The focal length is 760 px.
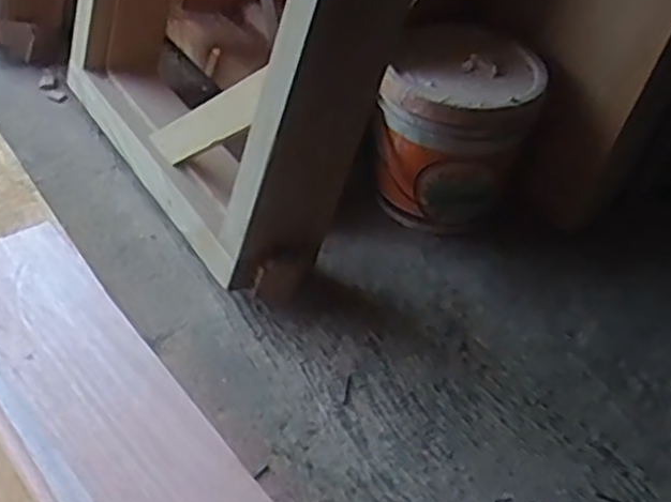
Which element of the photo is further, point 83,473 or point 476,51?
point 476,51

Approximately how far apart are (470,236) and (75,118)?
57.3 centimetres

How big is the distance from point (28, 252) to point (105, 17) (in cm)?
50.3

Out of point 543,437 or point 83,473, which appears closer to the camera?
point 83,473

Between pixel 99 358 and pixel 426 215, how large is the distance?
0.494 m

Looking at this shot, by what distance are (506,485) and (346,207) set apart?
1.261 feet

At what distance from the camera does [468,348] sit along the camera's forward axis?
84.9 centimetres

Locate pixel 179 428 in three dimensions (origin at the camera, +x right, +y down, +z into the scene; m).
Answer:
(-0.110, 0.125, 0.538)

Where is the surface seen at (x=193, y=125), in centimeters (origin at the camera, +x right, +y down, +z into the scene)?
(-16.3, -14.4, 88.0)

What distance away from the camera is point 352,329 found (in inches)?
33.46

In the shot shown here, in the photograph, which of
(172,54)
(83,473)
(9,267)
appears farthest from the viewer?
(172,54)

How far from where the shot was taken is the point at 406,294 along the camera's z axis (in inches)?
35.19

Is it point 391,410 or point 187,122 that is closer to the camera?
point 391,410

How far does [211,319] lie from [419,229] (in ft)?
0.961

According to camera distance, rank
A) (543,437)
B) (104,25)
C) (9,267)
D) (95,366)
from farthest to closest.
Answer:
(104,25) > (543,437) > (9,267) > (95,366)

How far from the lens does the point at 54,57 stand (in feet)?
3.800

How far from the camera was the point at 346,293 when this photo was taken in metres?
0.886

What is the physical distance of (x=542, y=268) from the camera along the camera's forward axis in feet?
3.047

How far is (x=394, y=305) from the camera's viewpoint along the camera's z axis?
882 mm

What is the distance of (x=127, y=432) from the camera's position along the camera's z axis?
531 mm

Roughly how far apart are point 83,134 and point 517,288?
0.616 metres

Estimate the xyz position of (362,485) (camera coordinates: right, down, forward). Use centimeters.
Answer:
(2.6, 22.0, 71.6)

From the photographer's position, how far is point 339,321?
0.854 metres
